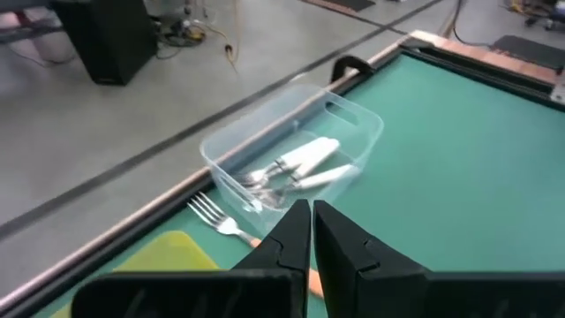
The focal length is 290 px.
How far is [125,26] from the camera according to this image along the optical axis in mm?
2011

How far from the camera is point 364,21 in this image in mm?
2941

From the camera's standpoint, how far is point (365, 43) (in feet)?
8.522

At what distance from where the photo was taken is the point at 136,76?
7.161ft

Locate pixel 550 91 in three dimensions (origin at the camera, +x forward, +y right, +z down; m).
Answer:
(0.524, 0.491, -0.130)

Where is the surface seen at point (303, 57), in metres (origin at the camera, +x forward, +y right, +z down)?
(2.412, 0.154, -0.876)

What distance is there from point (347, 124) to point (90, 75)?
7.519 feet

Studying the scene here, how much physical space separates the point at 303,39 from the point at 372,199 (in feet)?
8.442

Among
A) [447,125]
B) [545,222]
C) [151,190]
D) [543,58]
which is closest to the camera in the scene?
[545,222]

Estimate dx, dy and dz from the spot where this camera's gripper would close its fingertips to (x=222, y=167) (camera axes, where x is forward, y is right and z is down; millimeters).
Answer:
(254, -90, -12)

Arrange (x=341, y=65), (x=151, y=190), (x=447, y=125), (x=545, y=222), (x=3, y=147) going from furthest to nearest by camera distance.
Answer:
(x=3, y=147), (x=151, y=190), (x=341, y=65), (x=447, y=125), (x=545, y=222)

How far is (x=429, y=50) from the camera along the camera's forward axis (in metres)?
0.633

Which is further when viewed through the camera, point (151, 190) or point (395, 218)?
point (151, 190)

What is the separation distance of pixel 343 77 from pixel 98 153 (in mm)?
1595

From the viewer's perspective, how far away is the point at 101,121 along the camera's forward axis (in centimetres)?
181.5

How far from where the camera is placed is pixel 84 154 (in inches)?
63.63

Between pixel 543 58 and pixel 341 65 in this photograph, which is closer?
pixel 341 65

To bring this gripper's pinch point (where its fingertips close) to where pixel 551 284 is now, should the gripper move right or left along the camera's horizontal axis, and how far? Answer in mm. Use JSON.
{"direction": "right", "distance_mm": 22}

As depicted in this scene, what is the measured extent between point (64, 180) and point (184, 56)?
1.394 metres

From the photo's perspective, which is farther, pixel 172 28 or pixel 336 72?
pixel 172 28

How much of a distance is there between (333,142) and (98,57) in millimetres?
2121

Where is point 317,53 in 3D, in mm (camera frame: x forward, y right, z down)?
(2463, 279, -933)

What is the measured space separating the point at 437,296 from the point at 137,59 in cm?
255.8

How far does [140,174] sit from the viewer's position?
1510mm

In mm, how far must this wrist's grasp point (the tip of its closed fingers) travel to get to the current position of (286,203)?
253

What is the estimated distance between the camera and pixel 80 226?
50.90 inches

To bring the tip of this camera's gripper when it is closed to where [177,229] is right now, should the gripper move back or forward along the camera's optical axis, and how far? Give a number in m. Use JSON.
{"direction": "forward", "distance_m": 0.226}
